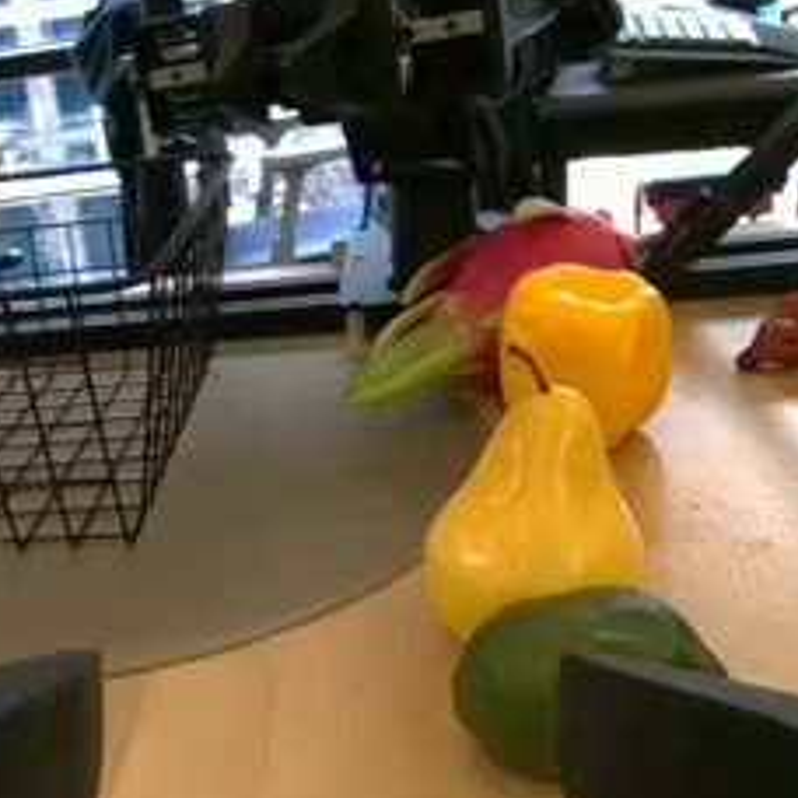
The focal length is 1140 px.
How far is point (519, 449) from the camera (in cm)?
41.0
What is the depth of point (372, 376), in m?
0.608
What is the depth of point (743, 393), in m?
0.609
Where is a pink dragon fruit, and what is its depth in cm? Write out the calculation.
Pixel: (439, 341)
Endpoints: (375, 404), (586, 215)
Size in pixels = √((586 - 375)² + (404 - 215)²) = 283 px
Real size ≈ 15.1 cm
Depth = focal length × real size / size in pixels = 1140 × 15.1 / 283 = 60.8 cm
